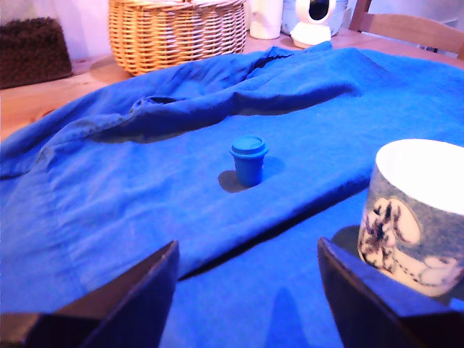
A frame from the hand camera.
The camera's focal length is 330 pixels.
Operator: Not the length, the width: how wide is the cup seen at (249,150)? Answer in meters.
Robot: That'd be about 0.03 meters.
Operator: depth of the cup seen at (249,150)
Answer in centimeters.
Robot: About 29 centimeters.
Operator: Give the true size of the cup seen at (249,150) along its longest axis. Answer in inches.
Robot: 2 inches.
